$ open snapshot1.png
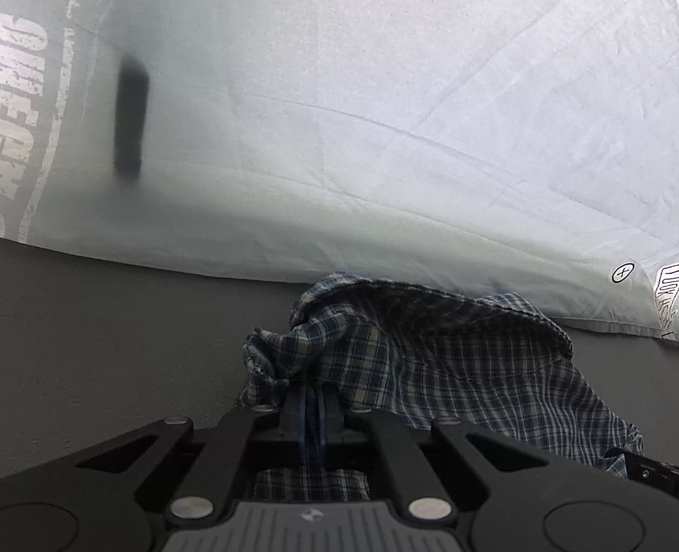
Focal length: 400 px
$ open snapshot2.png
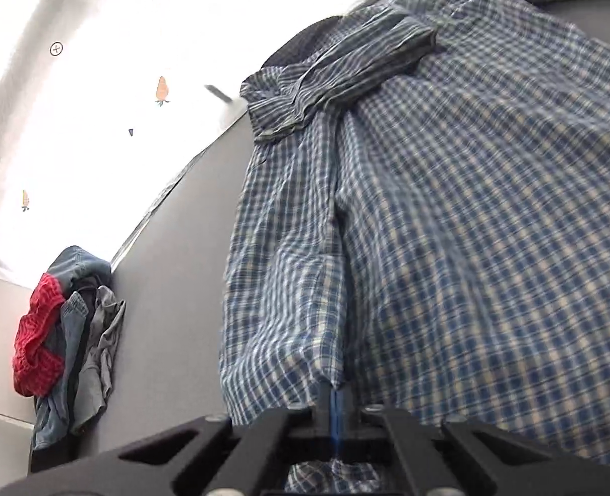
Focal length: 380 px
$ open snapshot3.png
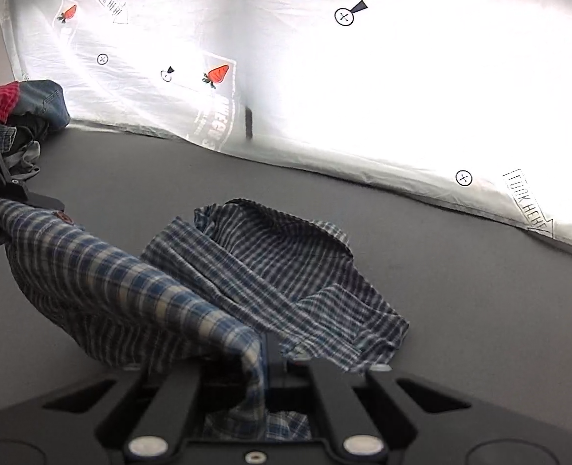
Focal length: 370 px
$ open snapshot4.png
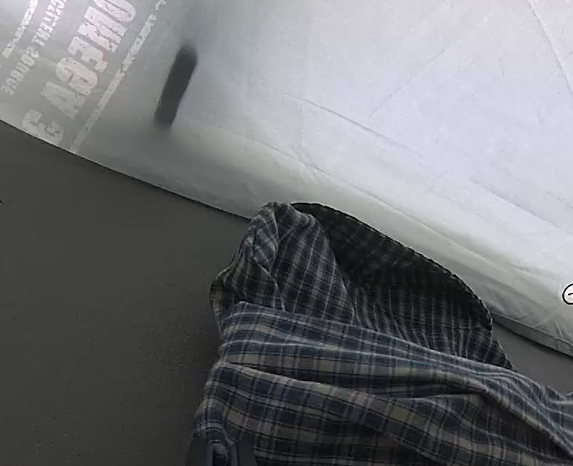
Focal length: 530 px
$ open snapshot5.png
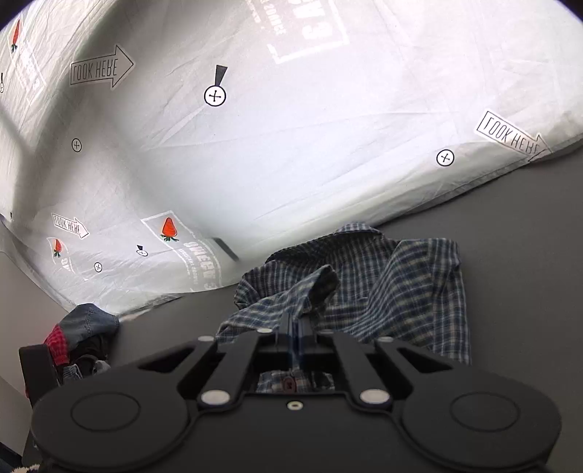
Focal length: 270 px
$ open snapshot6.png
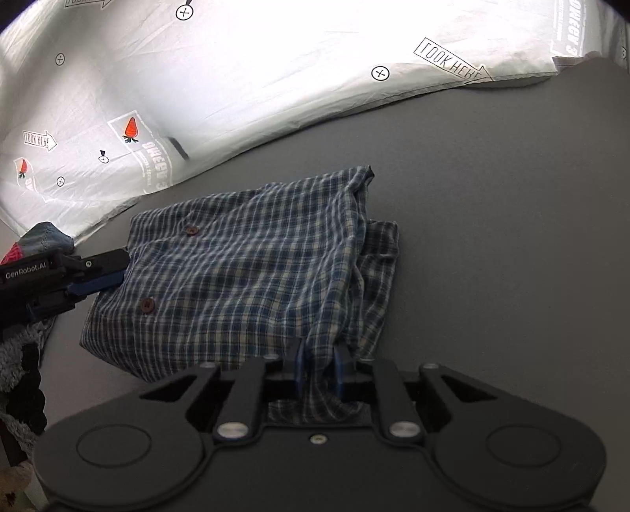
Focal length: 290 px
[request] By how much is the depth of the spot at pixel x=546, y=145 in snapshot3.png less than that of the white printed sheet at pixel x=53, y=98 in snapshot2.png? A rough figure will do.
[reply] 146 mm
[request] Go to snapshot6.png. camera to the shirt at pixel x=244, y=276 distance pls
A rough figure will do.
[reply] 197 mm
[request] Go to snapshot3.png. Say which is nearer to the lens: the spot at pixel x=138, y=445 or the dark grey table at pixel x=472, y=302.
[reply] The spot at pixel x=138, y=445
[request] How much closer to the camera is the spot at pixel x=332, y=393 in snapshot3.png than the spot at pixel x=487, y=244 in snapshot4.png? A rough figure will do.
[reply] 341 mm
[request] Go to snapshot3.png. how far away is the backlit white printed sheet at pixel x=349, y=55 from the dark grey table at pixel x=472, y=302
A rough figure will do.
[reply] 379 mm
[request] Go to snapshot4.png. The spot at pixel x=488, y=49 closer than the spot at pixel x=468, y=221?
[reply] Yes
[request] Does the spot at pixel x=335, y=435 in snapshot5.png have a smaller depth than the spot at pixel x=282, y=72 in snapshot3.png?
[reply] Yes
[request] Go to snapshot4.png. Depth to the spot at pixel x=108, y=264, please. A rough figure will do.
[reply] 287 mm
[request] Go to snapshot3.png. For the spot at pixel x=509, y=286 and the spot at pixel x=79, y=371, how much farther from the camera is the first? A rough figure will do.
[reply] 116 mm
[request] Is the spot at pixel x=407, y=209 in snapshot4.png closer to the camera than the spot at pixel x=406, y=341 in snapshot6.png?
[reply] No
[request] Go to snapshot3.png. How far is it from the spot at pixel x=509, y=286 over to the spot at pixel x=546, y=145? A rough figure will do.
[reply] 228 mm
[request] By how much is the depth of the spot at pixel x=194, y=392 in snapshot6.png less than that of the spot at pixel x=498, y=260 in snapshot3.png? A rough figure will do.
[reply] 402 mm
